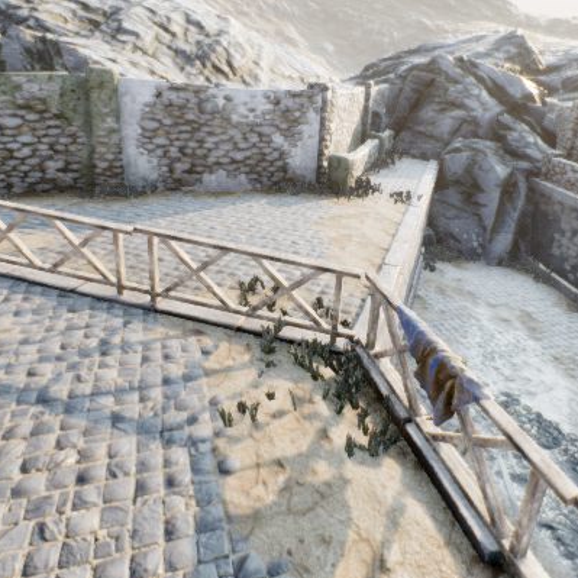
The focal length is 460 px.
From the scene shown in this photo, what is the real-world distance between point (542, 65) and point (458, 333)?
22780 millimetres

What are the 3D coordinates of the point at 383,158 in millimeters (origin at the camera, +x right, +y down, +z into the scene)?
(3992, -5529, 18710)

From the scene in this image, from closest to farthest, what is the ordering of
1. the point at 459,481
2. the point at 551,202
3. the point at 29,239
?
the point at 459,481 < the point at 29,239 < the point at 551,202

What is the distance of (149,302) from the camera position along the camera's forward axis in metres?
7.55

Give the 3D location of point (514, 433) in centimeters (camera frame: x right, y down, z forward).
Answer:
(178, 111, 364)

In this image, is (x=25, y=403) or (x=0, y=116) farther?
(x=0, y=116)

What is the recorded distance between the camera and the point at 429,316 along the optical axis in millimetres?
14186

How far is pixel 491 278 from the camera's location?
662 inches

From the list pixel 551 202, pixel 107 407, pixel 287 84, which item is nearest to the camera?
pixel 107 407

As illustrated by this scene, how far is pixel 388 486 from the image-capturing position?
15.3ft

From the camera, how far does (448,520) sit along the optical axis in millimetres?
4334

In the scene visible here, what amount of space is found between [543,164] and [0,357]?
1894cm

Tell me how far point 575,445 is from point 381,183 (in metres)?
9.60

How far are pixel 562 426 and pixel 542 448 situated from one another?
1004 millimetres

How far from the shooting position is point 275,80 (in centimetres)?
2083

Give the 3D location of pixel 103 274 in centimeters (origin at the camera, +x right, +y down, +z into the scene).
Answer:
(-288, -28, 765)

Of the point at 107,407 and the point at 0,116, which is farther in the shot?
the point at 0,116

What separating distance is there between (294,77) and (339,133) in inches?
396

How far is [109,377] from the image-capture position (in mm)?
6006

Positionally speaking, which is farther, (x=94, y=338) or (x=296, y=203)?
(x=296, y=203)

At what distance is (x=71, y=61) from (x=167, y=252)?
27.1 feet

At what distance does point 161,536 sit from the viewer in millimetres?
4222

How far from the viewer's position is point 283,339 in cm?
675
